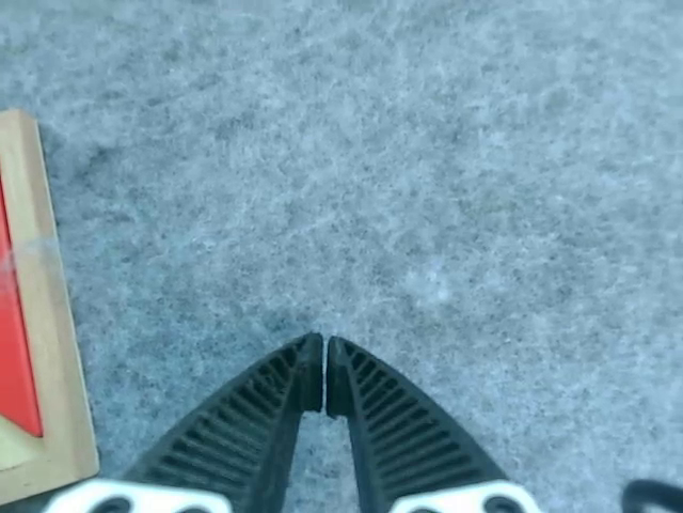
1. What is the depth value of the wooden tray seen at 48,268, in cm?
About 14.9 cm.
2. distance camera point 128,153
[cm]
About 16.0 cm.
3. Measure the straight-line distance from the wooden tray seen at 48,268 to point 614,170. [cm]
About 17.1 cm.
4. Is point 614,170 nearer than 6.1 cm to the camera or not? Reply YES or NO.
NO.
